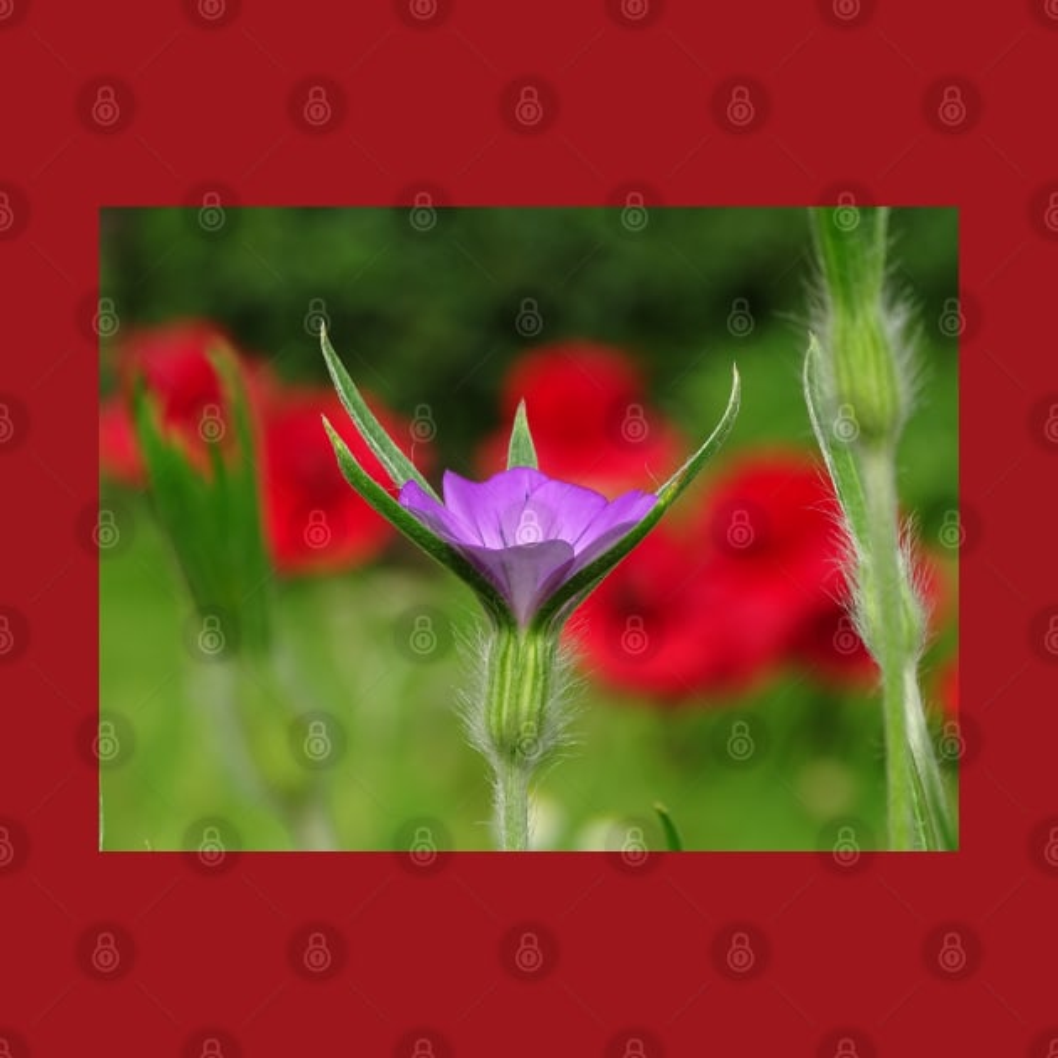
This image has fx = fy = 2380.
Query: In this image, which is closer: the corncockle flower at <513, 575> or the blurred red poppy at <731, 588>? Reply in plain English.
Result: the corncockle flower
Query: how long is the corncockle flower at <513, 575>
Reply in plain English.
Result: Estimated 2.8 inches.
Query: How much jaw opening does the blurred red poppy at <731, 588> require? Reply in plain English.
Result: 2.5 inches
